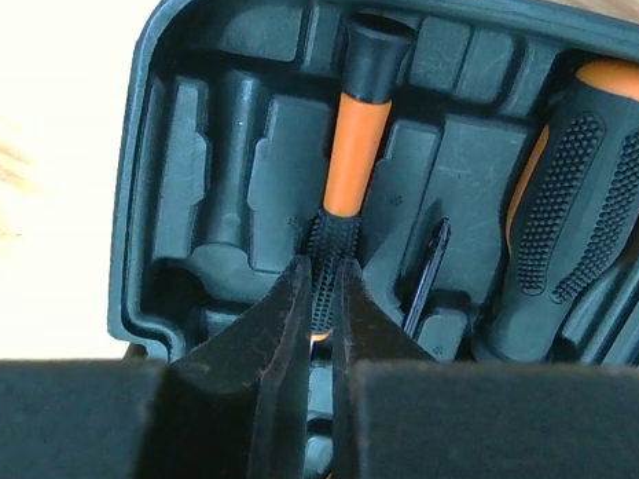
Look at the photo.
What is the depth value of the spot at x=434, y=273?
15 centimetres
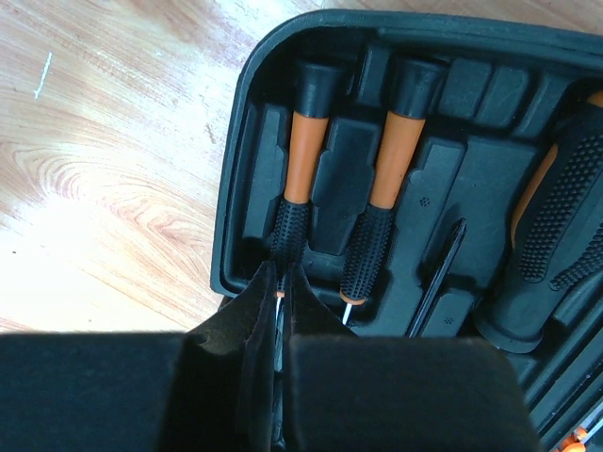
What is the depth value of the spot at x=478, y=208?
13 centimetres
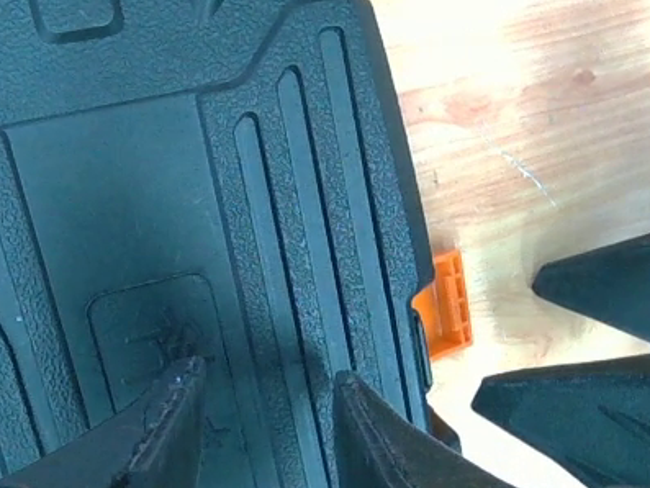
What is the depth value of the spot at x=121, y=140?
14 centimetres
